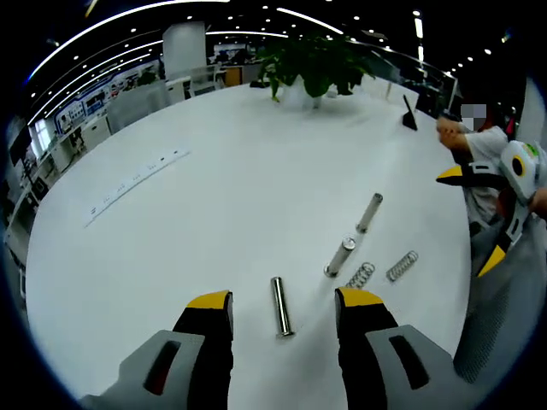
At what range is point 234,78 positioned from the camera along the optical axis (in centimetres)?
329.9

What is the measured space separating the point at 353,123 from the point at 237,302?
565 millimetres

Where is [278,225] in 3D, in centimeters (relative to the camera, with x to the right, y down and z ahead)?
(-0.3, 2.3, 22.4)

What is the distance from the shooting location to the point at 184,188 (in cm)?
26.6

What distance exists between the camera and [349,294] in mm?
94

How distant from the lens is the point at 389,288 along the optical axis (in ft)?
0.54

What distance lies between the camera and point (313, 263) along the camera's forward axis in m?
0.19

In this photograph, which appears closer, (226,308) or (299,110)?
(226,308)

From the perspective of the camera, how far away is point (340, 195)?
0.873 ft

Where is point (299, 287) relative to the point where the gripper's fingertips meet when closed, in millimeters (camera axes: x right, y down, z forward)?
(16, 22, 56)

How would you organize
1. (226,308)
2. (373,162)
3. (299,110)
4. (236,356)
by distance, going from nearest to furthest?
(226,308)
(236,356)
(373,162)
(299,110)

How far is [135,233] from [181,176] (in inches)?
5.23

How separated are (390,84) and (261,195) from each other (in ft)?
4.47

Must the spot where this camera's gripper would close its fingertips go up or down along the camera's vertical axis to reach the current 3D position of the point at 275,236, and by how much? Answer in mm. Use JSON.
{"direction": "up", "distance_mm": 25}

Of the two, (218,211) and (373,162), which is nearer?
(218,211)

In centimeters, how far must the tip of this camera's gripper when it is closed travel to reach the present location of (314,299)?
6.4

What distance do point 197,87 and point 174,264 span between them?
2.98m

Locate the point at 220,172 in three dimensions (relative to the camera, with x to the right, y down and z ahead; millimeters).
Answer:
(-104, -61, 296)

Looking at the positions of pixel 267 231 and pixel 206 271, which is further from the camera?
pixel 267 231

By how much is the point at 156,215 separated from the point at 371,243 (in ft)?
0.99

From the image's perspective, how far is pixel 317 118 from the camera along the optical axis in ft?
1.64

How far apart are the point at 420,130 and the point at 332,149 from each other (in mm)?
643

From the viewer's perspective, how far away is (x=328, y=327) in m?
0.14

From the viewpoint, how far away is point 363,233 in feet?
0.72

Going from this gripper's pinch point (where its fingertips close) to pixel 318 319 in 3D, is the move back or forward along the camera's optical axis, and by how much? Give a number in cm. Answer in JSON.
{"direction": "forward", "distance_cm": 3.2}

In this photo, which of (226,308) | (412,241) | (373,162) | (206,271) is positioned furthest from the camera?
(373,162)

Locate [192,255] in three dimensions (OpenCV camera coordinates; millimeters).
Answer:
(-103, 56, 189)
